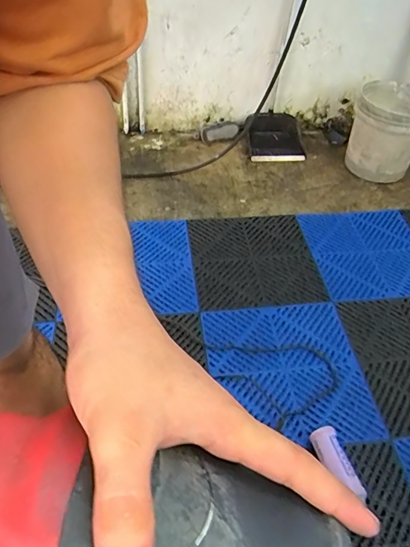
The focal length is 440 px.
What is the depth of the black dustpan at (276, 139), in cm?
180.3
